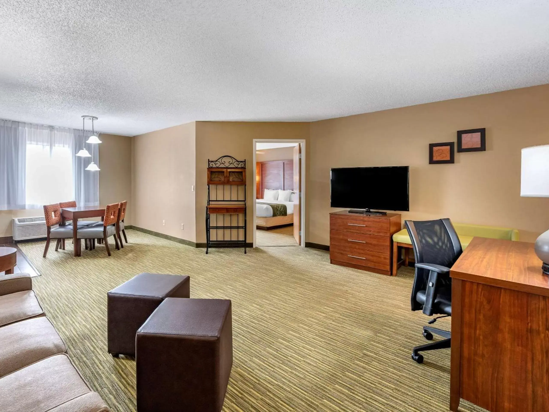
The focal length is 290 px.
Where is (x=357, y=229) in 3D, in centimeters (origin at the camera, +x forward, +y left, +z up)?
(433, -121, -35)

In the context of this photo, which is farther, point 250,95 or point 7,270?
point 250,95

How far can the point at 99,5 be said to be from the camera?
6.07ft

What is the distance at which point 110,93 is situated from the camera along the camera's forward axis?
370cm

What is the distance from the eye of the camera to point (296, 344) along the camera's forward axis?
229cm

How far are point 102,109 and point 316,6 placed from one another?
3993 mm

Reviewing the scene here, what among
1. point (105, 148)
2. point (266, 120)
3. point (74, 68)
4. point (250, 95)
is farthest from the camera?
point (105, 148)

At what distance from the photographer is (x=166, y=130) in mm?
6208

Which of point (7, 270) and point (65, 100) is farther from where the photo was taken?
point (65, 100)

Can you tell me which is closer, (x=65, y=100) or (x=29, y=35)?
(x=29, y=35)

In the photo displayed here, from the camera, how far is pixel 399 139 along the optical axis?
179 inches

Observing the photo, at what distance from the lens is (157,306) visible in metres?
1.93

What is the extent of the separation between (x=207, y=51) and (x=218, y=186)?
3.27 m

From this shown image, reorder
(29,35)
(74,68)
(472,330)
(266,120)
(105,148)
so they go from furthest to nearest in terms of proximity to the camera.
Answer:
(105,148), (266,120), (74,68), (29,35), (472,330)

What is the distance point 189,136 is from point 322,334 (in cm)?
448

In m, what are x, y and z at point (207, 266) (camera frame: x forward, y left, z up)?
(4.32, 1.01, -0.91)

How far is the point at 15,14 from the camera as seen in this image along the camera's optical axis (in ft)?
6.34

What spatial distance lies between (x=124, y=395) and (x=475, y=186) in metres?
4.45

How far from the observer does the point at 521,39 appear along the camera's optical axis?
2440mm

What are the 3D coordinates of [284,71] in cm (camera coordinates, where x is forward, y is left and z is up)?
(301, -10, 139)

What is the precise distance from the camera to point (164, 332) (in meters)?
1.49

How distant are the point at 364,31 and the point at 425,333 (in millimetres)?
2438

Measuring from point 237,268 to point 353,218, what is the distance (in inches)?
73.1
